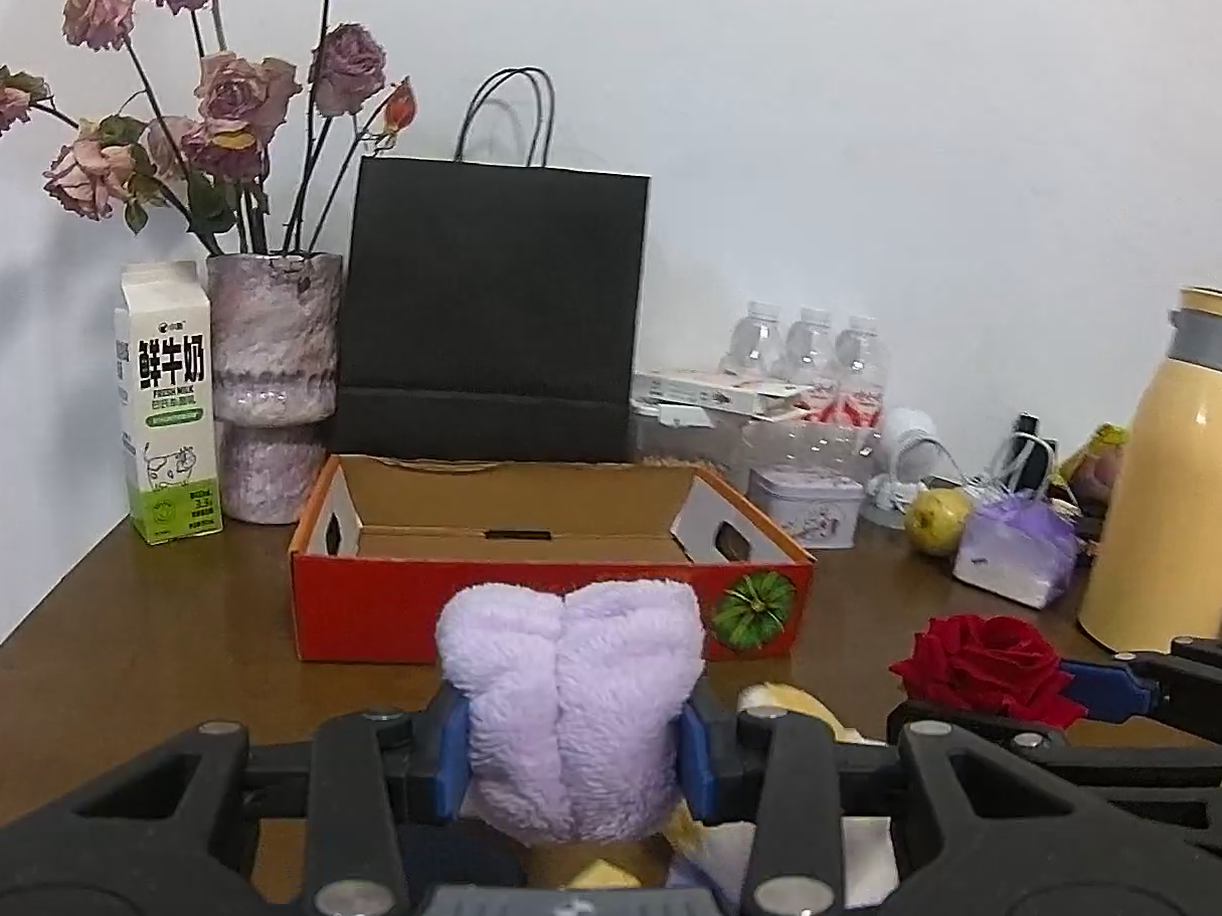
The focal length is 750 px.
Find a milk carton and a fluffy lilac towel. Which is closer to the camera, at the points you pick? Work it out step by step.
Milk carton: pixel (164, 314), depth ~ 52.2 cm
Fluffy lilac towel: pixel (577, 686), depth ~ 12.4 cm
Compare the depths: 12.4 < 52.2
Closer to the camera: fluffy lilac towel
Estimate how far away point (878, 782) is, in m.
0.096
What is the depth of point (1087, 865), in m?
0.054
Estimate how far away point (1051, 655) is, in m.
0.178
